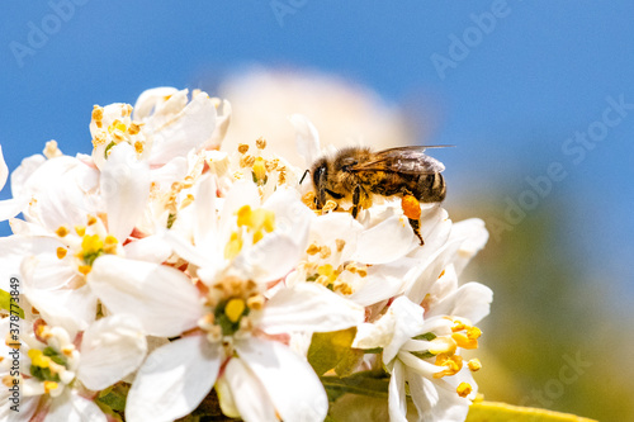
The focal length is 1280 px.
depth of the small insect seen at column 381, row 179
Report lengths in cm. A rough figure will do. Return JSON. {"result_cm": 14}
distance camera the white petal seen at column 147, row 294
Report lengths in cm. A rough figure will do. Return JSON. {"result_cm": 10}
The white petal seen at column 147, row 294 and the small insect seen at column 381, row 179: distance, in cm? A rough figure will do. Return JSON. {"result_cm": 4}
